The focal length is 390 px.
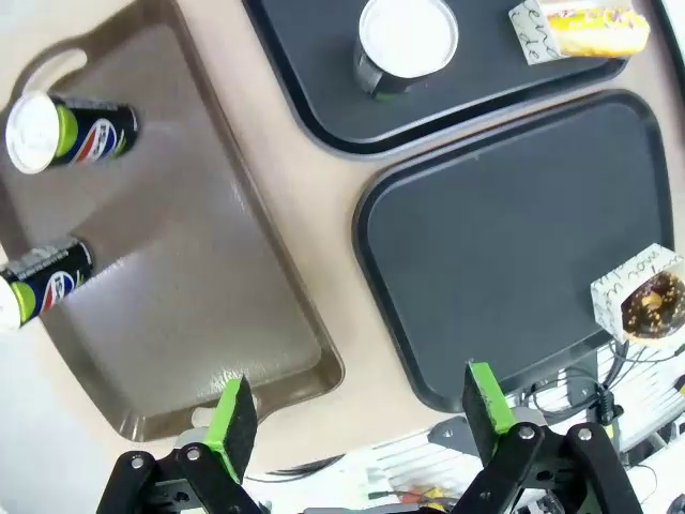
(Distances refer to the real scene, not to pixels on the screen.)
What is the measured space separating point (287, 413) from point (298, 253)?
0.18 meters

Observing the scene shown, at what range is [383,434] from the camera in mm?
401

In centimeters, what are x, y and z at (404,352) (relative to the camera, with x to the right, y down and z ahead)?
(5.8, 8.6, 35.7)

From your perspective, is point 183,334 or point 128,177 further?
point 183,334

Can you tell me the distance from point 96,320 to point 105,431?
0.17 meters

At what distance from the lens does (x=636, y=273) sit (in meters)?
0.32

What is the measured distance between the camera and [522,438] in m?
0.09

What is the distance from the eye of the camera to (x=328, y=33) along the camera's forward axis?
271mm

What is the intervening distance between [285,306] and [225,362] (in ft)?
0.29

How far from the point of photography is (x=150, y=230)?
317 mm

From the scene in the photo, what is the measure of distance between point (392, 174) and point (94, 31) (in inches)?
11.40

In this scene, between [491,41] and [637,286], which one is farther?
[637,286]

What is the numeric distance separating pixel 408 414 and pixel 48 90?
49.6cm

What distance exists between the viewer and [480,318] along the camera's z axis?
14.03 inches

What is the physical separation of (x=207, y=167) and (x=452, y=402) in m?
0.33

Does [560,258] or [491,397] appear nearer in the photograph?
[491,397]

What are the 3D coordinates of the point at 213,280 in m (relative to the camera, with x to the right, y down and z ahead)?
(-0.115, 0.016, 0.333)

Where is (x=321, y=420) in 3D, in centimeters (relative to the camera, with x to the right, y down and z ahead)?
(-2.2, 16.9, 39.0)

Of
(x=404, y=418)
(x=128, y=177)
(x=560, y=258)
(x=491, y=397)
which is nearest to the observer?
(x=491, y=397)

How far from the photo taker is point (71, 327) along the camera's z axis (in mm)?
344

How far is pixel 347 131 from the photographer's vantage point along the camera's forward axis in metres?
0.30

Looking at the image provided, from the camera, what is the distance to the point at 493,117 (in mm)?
297

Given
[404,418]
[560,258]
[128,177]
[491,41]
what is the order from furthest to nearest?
[404,418] → [560,258] → [128,177] → [491,41]
